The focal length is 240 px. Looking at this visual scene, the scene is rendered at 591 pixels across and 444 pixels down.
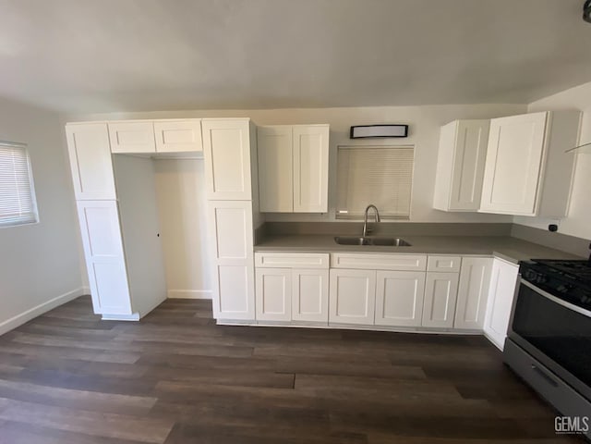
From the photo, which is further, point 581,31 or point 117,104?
point 117,104

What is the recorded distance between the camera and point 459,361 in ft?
7.07

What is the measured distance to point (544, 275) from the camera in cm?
177

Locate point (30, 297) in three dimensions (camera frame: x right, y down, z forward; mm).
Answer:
(-3200, 907, 2859)

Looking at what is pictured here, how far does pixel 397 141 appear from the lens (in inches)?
113

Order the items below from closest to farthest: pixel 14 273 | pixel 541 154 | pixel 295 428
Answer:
pixel 295 428, pixel 541 154, pixel 14 273

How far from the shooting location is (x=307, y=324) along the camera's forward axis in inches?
105

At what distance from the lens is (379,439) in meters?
1.49

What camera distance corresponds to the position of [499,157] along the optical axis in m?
2.38

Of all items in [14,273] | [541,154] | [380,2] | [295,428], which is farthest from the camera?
[14,273]

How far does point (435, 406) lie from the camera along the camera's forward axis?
1.72 m

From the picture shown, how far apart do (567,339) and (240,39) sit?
2977 mm

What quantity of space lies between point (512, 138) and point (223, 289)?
130 inches

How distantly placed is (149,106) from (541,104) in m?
4.36

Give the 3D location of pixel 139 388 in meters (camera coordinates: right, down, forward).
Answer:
(-1.24, 1.32, 1.89)

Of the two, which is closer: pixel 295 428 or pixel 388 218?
pixel 295 428

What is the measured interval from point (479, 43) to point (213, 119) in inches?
86.3

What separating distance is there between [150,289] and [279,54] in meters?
3.02

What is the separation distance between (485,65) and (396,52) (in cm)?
78

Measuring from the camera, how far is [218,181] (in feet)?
8.09

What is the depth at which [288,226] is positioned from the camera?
3.11 meters

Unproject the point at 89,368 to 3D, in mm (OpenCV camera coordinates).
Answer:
(-1835, 1301, 2109)

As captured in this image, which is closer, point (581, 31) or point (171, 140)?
point (581, 31)
